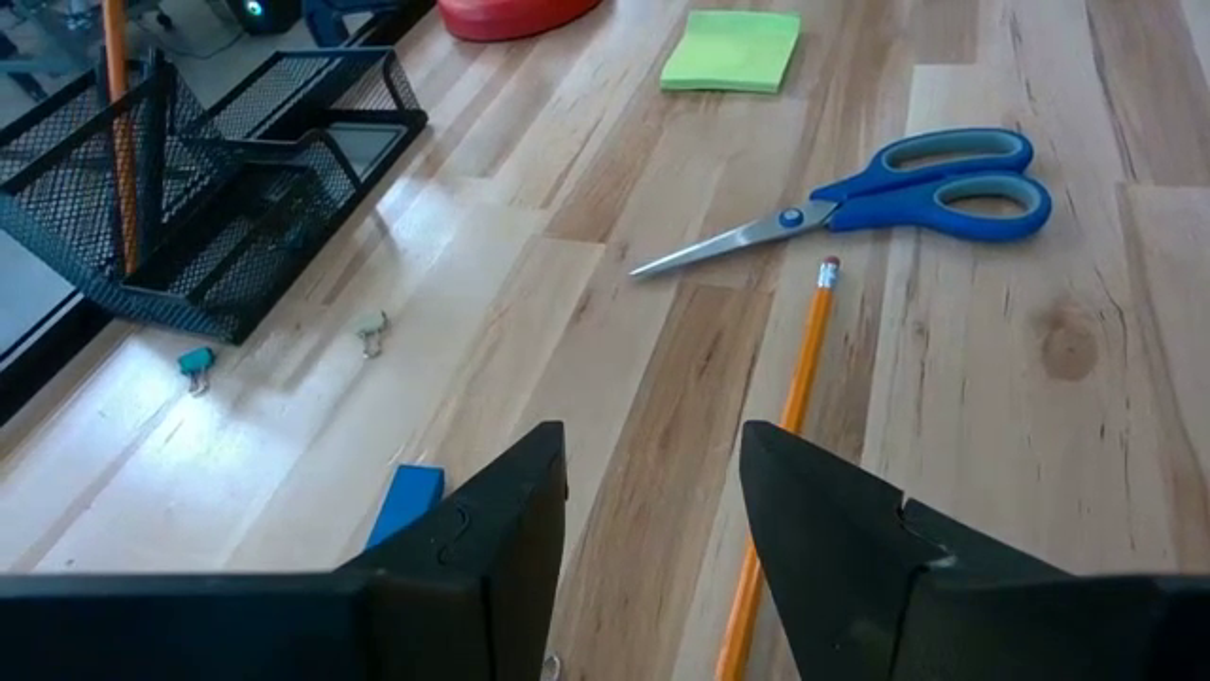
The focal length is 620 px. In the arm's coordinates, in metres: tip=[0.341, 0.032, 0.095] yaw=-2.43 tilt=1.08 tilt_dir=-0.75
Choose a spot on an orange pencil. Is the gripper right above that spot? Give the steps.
Orange pencil: at (738, 642)
Where the gripper would land: (710, 633)
Gap right in the picture: about 0.007 m
Gap up in the picture: about -0.004 m
Picture right, in the arm's axes = (cos(yaw), sin(yaw)) = (cos(-2.43), sin(-2.43)) = (-0.757, -0.653)
Picture up, in the arm's axes = (-sin(yaw), cos(yaw)) = (0.653, -0.757)
Move = gap right * picture right + gap up * picture up = 0.007 * (-0.757, -0.653) + (-0.004) * (0.653, -0.757) = (-0.008, -0.002) m
New position = tip + move = (0.341, 0.032) + (-0.008, -0.002) = (0.333, 0.030) m
Distance to move = sqrt((-0.008)^2 + (-0.002)^2) = 0.008 m
Lined up (within 0.02 m)? 0.008 < 0.02, so yes
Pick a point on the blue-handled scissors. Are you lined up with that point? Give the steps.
Blue-handled scissors: at (893, 195)
Where the gripper would land: (710, 633)
Gap right in the picture: about 0.103 m
Gap up in the picture: about 0.178 m
Picture right, in the arm's axes = (cos(yaw), sin(yaw)) = (cos(-2.43), sin(-2.43)) = (-0.757, -0.653)
Picture up, in the arm's axes = (-sin(yaw), cos(yaw)) = (0.653, -0.757)
Move = gap right * picture right + gap up * picture up = 0.103 * (-0.757, -0.653) + 0.178 * (0.653, -0.757) = (0.038, -0.202) m
New position = tip + move = (0.341, 0.032) + (0.038, -0.202) = (0.379, -0.170) m
Distance to move = sqrt(0.038^2 + (-0.202)^2) = 0.206 m
Lined up (within 0.02 m)? 0.206 >= 0.02, so no
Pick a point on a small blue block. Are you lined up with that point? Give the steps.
Small blue block: at (418, 483)
Where the gripper would land: (710, 633)
Gap right in the picture: about -0.109 m
Gap up in the picture: about 0.061 m
Picture right, in the arm's axes = (cos(yaw), sin(yaw)) = (cos(-2.43), sin(-2.43)) = (-0.757, -0.653)
Picture up, in the arm's axes = (-sin(yaw), cos(yaw)) = (0.653, -0.757)
Move = gap right * picture right + gap up * picture up = -0.109 * (-0.757, -0.653) + 0.061 * (0.653, -0.757) = (0.122, 0.025) m
New position = tip + move = (0.341, 0.032) + (0.122, 0.025) = (0.463, 0.057) m
Distance to move = sqrt(0.122^2 + 0.025^2) = 0.125 m
Lined up (within 0.02 m)? 0.125 >= 0.02, so no
